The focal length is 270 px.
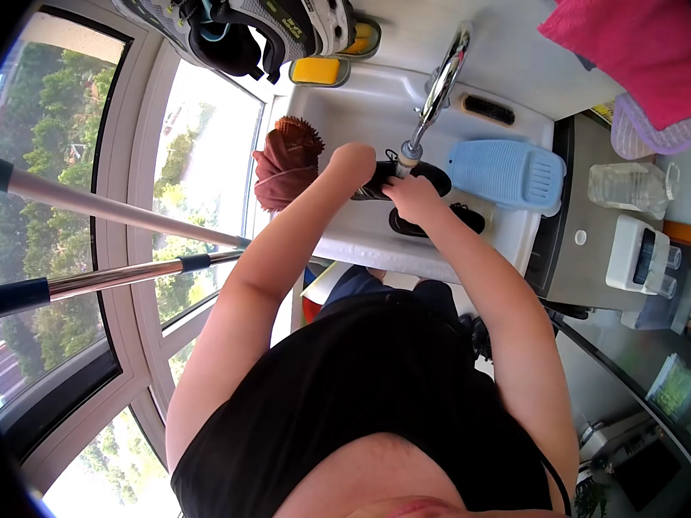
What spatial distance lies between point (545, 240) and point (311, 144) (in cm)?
69.4

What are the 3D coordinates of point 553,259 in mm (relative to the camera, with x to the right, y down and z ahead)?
(555, 6, 552)

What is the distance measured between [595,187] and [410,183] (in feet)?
1.655

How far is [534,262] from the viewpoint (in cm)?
64.6

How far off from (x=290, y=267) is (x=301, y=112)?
16.33 inches

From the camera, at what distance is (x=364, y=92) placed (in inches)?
21.22

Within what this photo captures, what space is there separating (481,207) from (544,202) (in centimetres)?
23.1

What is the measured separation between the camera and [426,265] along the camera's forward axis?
24.98 inches

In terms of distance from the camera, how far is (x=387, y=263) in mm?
634

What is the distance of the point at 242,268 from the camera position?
1.223 ft

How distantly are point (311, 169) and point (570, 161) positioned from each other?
697 millimetres

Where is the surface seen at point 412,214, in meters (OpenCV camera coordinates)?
(0.125, -0.084, 0.485)

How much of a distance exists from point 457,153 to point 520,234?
0.294 meters

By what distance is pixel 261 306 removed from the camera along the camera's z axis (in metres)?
0.367

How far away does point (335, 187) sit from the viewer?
40.9cm

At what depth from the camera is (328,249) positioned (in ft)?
2.135

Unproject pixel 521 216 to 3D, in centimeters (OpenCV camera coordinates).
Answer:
(46.2, -11.2, 58.6)

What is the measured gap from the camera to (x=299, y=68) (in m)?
0.501
